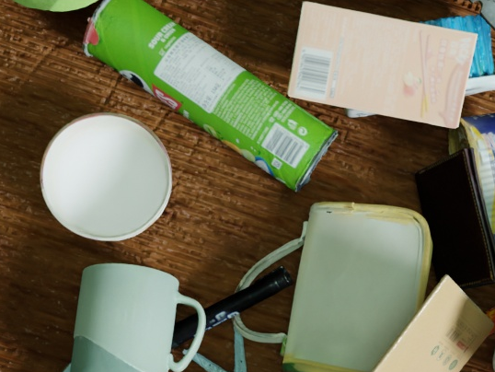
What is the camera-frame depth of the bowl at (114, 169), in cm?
76.4
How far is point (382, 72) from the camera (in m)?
0.741
